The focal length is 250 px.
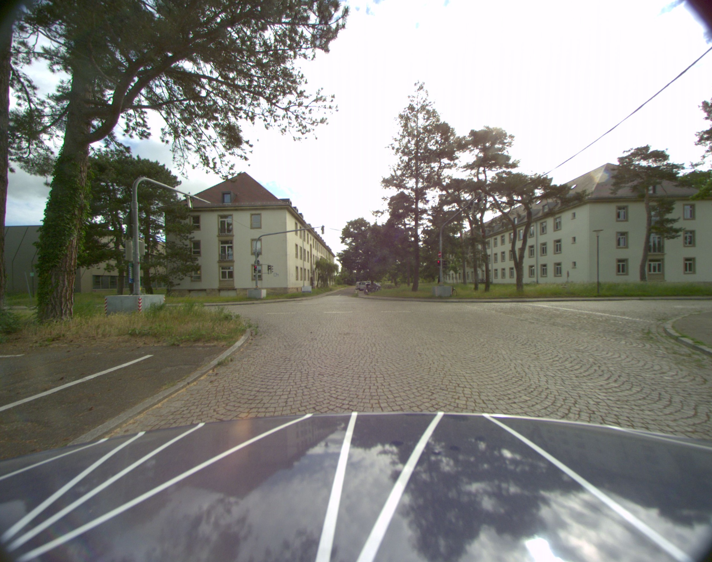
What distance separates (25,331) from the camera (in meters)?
6.88

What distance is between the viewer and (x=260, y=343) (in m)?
7.35

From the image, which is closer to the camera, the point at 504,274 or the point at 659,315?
the point at 659,315

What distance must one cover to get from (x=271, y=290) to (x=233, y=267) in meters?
9.00

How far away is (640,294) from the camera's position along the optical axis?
816 inches

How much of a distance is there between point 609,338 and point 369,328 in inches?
286

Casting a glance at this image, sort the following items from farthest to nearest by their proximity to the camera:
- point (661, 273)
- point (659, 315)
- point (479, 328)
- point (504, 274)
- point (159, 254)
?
point (504, 274) > point (661, 273) > point (159, 254) > point (659, 315) > point (479, 328)

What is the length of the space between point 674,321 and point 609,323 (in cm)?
268

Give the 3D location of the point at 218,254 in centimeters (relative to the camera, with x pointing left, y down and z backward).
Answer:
(1875, -356, -3454)

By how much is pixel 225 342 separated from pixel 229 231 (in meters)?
36.0

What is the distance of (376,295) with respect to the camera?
28.1 meters

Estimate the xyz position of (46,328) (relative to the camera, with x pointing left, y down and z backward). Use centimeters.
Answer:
(896, 138, -729)

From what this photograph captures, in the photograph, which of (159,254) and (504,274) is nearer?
(159,254)

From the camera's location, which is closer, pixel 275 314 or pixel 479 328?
pixel 479 328

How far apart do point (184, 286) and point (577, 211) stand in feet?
181

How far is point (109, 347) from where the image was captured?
615cm

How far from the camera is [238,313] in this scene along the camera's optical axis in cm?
1421

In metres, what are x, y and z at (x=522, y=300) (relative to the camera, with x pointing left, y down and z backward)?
(-13.02, 1.54, -19.97)

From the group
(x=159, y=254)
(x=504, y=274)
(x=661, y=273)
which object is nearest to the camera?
(x=159, y=254)

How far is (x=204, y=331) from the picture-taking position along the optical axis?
275 inches

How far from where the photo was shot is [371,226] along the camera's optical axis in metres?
42.9

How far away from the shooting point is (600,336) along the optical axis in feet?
26.0

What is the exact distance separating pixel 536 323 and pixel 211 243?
3699cm
